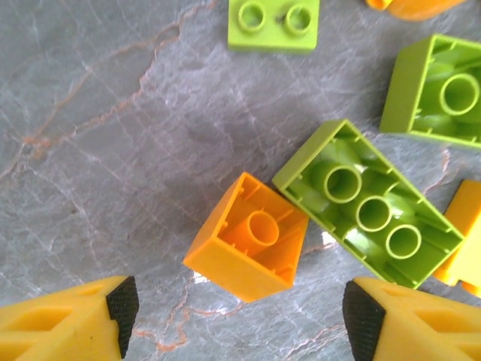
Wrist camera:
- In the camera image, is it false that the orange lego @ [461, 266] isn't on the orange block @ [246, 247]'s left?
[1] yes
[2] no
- [2]
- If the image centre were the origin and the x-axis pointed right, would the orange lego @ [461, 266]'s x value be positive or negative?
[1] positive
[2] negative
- [1]
